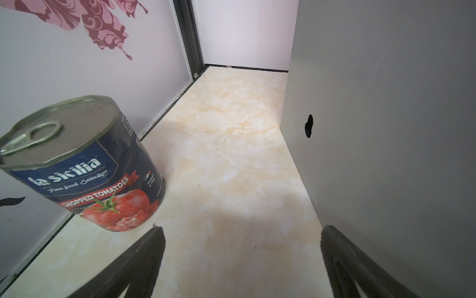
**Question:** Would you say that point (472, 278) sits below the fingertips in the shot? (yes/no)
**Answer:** Yes.

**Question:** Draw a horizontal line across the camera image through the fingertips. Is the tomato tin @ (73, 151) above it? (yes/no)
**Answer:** Yes.

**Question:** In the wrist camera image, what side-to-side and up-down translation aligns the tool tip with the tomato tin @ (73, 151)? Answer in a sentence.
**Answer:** Translate 106 mm to the left and 35 mm up.

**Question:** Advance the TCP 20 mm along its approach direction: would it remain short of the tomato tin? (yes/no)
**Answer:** Yes.

